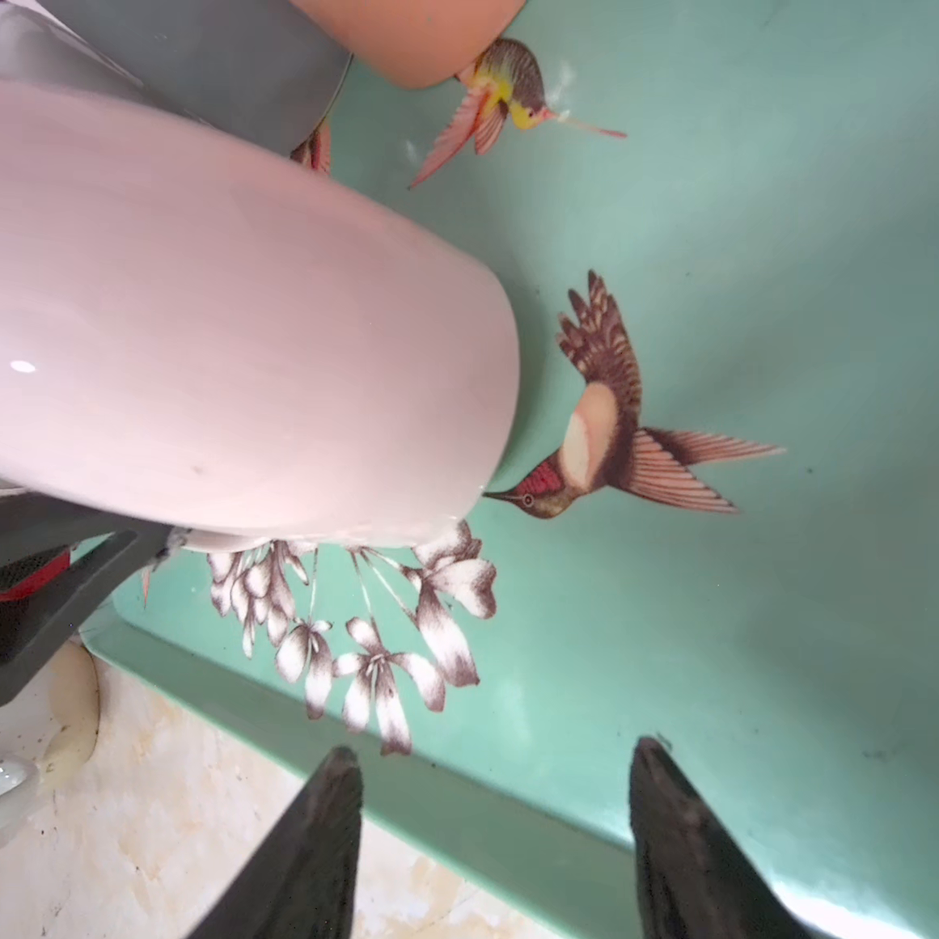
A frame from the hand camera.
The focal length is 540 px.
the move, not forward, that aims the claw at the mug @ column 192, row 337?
2.0 inches to the left, then 2.6 inches up
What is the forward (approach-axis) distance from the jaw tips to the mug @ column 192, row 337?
approximately 1.0 inches
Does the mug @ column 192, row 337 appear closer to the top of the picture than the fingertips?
yes
